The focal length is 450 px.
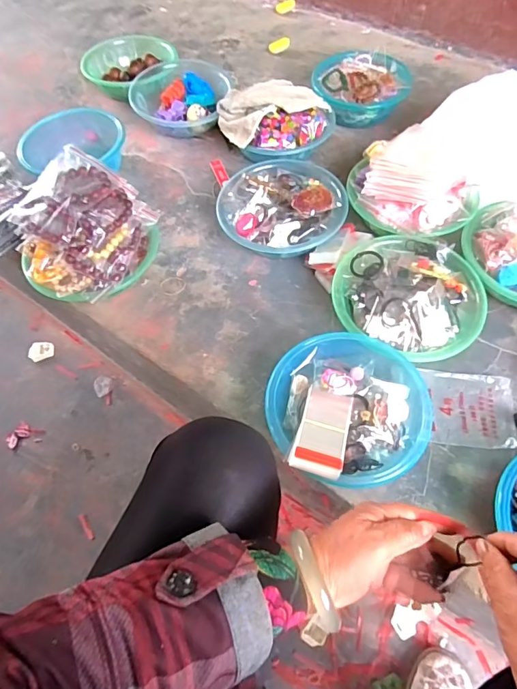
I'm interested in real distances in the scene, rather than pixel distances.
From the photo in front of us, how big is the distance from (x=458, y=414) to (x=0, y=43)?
1519 mm

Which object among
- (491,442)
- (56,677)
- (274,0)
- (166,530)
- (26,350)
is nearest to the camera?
(56,677)

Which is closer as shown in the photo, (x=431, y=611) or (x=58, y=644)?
(x=58, y=644)

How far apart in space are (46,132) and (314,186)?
23.44 inches

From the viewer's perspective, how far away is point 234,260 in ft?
2.811

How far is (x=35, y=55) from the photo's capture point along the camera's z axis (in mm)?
1233

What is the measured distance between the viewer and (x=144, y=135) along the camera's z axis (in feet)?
3.556

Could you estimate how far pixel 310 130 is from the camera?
3.014ft

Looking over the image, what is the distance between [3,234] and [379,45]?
3.753ft

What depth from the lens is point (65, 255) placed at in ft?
2.345

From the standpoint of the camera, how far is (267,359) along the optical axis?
0.745 metres

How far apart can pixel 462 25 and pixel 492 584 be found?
4.560 feet

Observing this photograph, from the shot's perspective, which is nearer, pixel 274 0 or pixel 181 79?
pixel 181 79

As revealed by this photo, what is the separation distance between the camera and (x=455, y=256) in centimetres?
74.6

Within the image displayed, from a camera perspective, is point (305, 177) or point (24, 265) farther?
point (305, 177)

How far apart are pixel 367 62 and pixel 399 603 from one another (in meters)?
1.156

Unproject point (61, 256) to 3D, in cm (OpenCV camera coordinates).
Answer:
(-32.2, -14.4, 73.1)

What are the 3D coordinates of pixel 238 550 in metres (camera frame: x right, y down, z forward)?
(-0.015, 0.151, 0.326)

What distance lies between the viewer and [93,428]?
89.1 centimetres

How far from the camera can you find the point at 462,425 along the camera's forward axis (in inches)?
26.66

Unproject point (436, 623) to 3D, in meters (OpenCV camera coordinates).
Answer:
(0.279, 0.436, 0.698)

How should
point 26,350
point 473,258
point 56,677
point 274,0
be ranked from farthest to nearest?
point 274,0, point 26,350, point 473,258, point 56,677

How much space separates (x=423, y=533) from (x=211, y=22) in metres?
1.536
